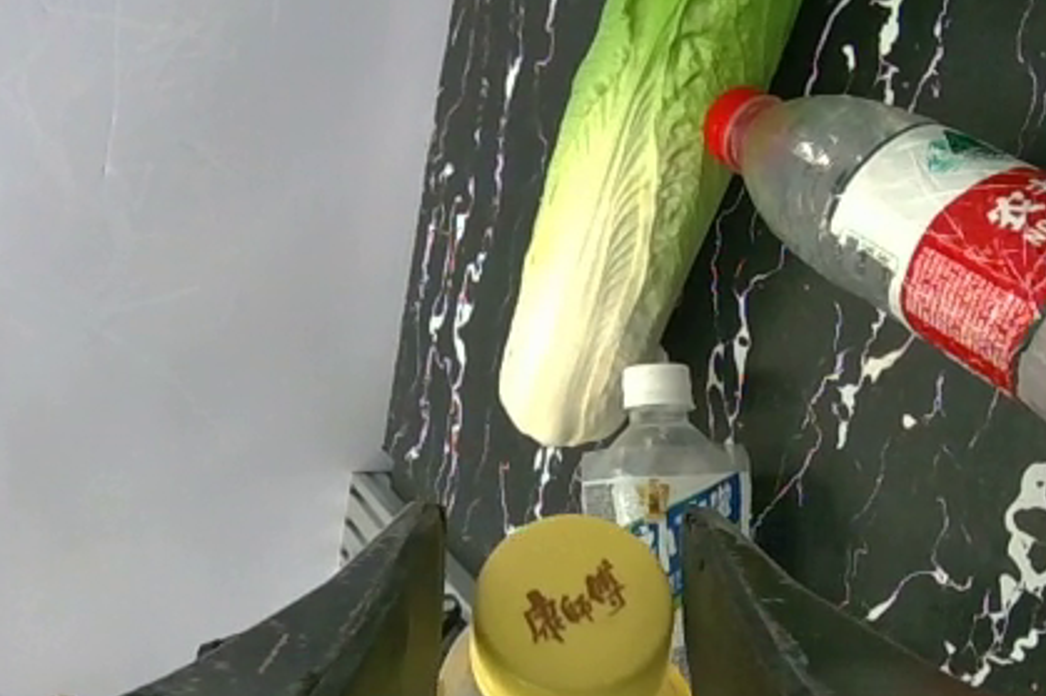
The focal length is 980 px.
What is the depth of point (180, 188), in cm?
69.5
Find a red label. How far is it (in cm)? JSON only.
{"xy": [1004, 245], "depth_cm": 26.6}
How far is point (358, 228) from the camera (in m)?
0.765
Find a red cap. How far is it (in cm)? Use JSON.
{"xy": [722, 118], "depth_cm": 38.5}
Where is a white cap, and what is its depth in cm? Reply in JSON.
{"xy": [650, 382], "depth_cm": 42.5}
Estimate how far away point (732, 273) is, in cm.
45.0
